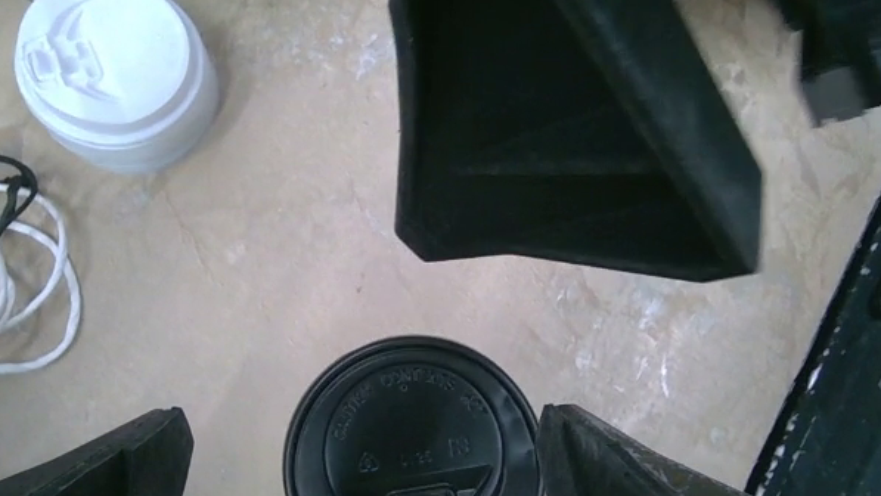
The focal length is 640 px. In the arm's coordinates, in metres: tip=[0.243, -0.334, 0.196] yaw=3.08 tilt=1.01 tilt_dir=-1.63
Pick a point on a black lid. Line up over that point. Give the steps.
Black lid: at (413, 480)
Going straight down, the gripper lands at: (375, 422)
Error right in the image ≈ 0.013 m
Error up in the image ≈ -0.018 m
Image right, in the arm's axes = (cos(yaw), sin(yaw)) = (cos(3.08), sin(3.08)) = (-0.998, 0.062)
Image up, in the arm's axes = (-sin(yaw), cos(yaw)) = (-0.062, -0.998)
Move = error right · image right + error up · image up = 0.013 · (-0.998, 0.062) + (-0.018) · (-0.062, -0.998) = (-0.012, 0.019) m
New position = tip + move = (0.243, -0.334) + (-0.012, 0.019) = (0.231, -0.315) m
Distance to move = √((-0.012)² + 0.019²) = 0.022 m
Lined up before moving (within 0.02 m)? 0.022 ≥ 0.02, so no
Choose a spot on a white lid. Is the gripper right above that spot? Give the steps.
White lid: at (105, 52)
Going straight down, the gripper lands at: (375, 422)
Error right in the image ≈ -0.134 m
Error up in the image ≈ 0.176 m
Image right, in the arm's axes = (cos(yaw), sin(yaw)) = (cos(3.08), sin(3.08)) = (-0.998, 0.062)
Image up, in the arm's axes = (-sin(yaw), cos(yaw)) = (-0.062, -0.998)
Move = error right · image right + error up · image up = -0.134 · (-0.998, 0.062) + 0.176 · (-0.062, -0.998) = (0.123, -0.184) m
New position = tip + move = (0.243, -0.334) + (0.123, -0.184) = (0.366, -0.518) m
Distance to move = √(0.123² + (-0.184)²) = 0.221 m
Lined up (within 0.02 m)? 0.221 ≥ 0.02, so no
